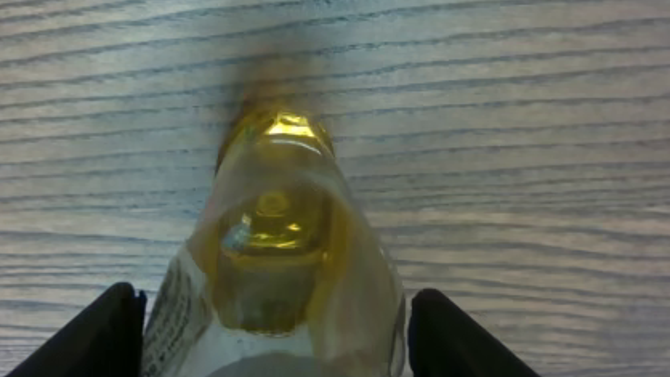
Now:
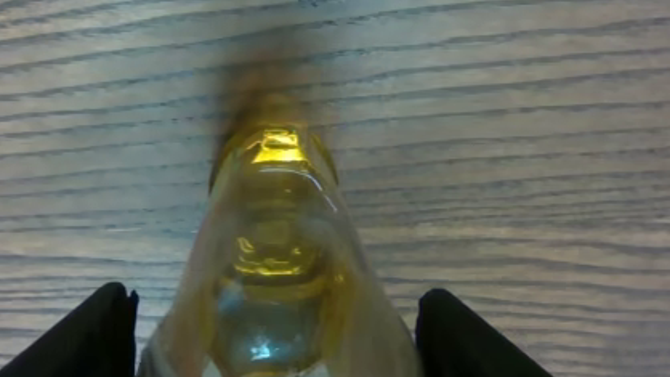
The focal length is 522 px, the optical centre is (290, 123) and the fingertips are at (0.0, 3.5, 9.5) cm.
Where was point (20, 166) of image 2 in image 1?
[51, 148]
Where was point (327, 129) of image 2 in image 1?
[338, 117]
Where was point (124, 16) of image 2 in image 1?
[152, 10]
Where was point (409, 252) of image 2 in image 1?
[412, 235]
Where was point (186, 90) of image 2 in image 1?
[207, 80]
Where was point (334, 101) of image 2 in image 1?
[344, 92]
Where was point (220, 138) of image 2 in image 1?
[236, 125]
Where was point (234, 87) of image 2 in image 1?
[251, 77]
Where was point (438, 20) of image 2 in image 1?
[442, 17]
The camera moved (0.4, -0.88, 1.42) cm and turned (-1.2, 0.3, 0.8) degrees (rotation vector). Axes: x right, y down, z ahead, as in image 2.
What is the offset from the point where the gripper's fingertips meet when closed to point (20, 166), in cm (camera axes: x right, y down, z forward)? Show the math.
Same point in image 1: (51, 148)
Lens distortion: small
With the camera's turn undone = (51, 148) rotated by (1.2, -0.3, -0.8) degrees = (48, 140)
Disparity in x = 48 − 20 = 28 px
Pixels from centre = 48 − 290 = -242 px
Depth = (focal length × move right − pixels from centre × move ahead) ÷ disparity = (522 × 0.4 − (-242) × 1.42) ÷ 28 = (208.8 − (-343.64)) ÷ 28 = 552.44 ÷ 28 = 19.7 cm
Right of the camera = (x − centre x) × depth ÷ focal length = (20 − 290) × 19.7 ÷ 522 = -10.2 cm
Down from the camera = (y − centre y) × depth ÷ focal length = (166 − 123) × 19.7 ÷ 522 = 1.6 cm
Offset = (right, down, depth) − fingertips = (-10.2, 1.6, 19.7) − (0.0, 3.5, 9.5) = (-10.2, -1.9, 10.2) cm
Between the fingers? no
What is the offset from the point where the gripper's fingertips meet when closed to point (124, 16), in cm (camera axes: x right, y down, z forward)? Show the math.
Same point in image 1: (152, 10)
Lens distortion: small
With the camera's turn undone = (152, 10) rotated by (1.2, -0.3, -0.8) degrees = (147, 0)
Disparity in x = 147 − 124 = 23 px
Pixels from centre = 147 − 290 = -143 px
Depth = (focal length × move right − pixels from centre × move ahead) ÷ disparity = (522 × 0.4 − (-143) × 1.42) ÷ 23 = (208.8 − (-203.06)) ÷ 23 = 411.86 ÷ 23 = 17.9 cm
Right of the camera = (x − centre x) × depth ÷ focal length = (124 − 290) × 17.9 ÷ 522 = -5.7 cm
Down from the camera = (y − centre y) × depth ÷ focal length = (16 − 123) × 17.9 ÷ 522 = -3.7 cm
Offset = (right, down, depth) − fingertips = (-5.7, -3.7, 17.9) − (0.0, 3.5, 9.5) = (-5.7, -7.2, 8.4) cm
Between the fingers? no
